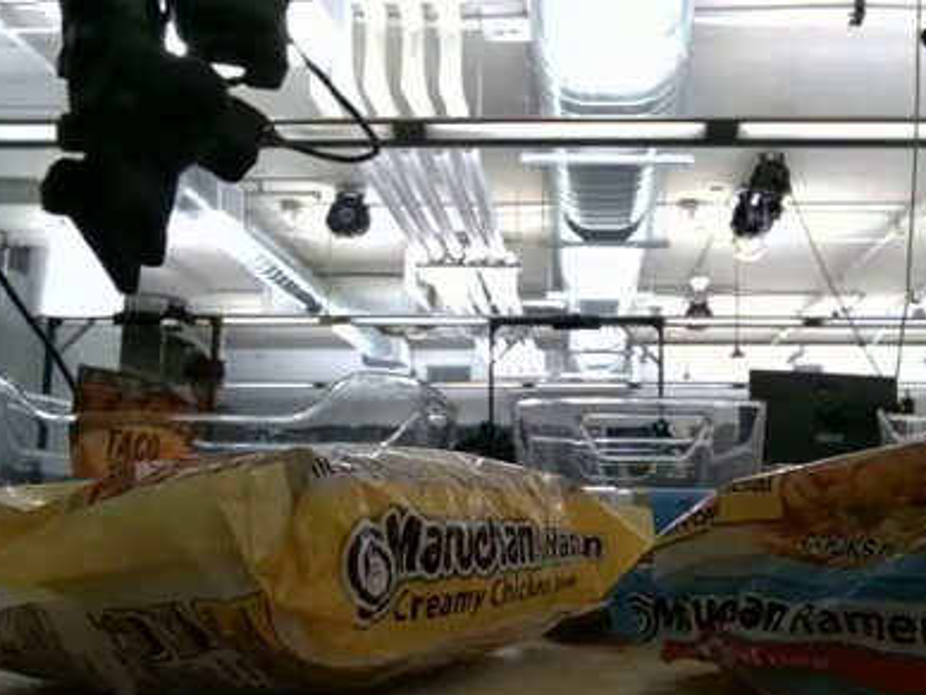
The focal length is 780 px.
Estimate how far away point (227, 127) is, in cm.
50.7
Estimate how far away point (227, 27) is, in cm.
50.8
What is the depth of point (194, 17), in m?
0.497
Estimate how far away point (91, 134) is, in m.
0.430
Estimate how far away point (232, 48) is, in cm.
51.9
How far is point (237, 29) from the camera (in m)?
0.512
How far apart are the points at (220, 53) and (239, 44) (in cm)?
1.5
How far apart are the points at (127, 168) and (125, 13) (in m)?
0.109
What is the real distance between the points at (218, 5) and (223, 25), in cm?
1.1
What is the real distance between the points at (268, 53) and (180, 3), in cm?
5.7
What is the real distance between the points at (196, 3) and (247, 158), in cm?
9.5
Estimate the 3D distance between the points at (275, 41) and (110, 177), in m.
0.162
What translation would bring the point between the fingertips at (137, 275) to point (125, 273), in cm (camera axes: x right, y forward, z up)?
-1.9, 2.0, 0.5
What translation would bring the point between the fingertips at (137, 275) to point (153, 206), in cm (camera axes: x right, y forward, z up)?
2.3, -2.3, 3.6
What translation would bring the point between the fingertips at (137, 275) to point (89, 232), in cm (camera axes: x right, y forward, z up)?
-3.7, 1.3, 3.0
